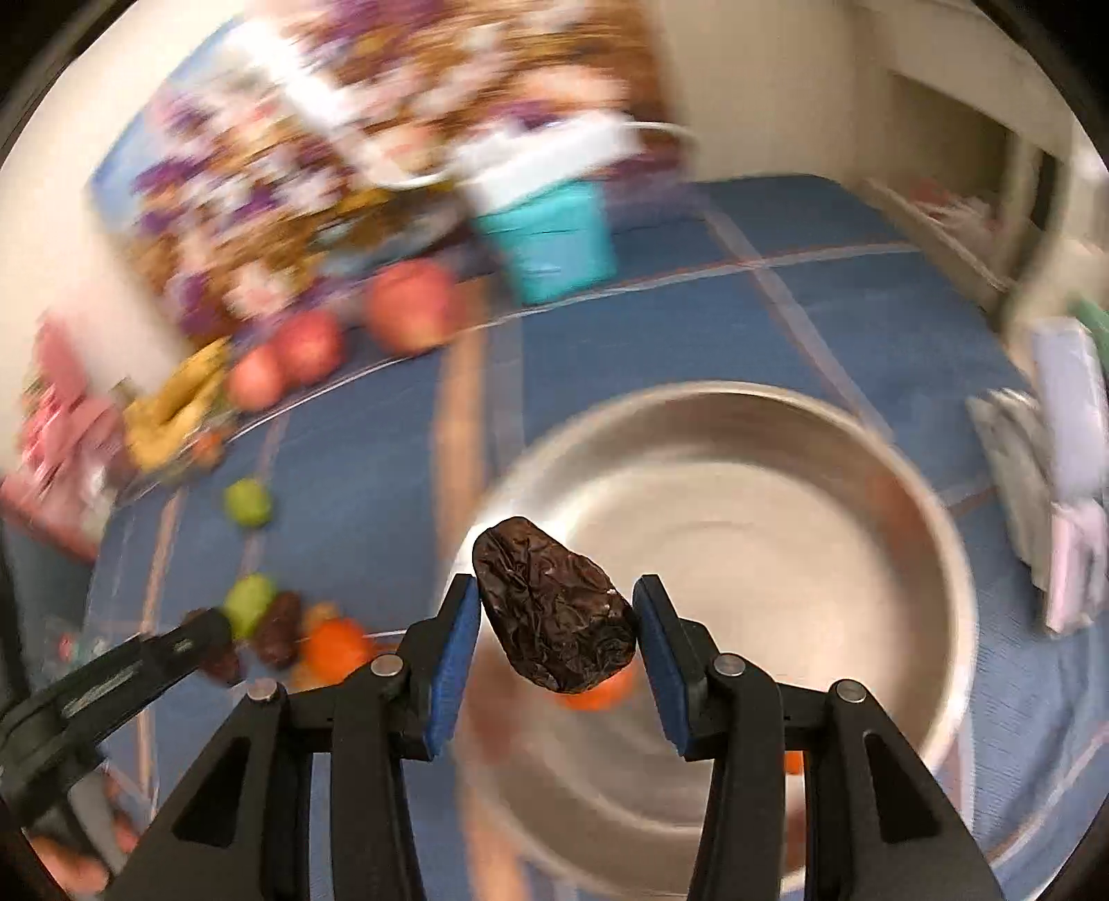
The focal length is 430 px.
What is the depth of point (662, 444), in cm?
21.1
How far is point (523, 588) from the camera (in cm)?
11.5
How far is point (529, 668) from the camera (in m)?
0.110
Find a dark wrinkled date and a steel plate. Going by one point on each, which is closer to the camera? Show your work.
Dark wrinkled date: at (563, 627), depth ~ 10.5 cm
Steel plate: at (783, 527), depth ~ 18.4 cm
Compare the depths: 10.5 < 18.4
Answer: dark wrinkled date
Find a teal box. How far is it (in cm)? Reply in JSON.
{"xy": [552, 239], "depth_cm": 27.0}
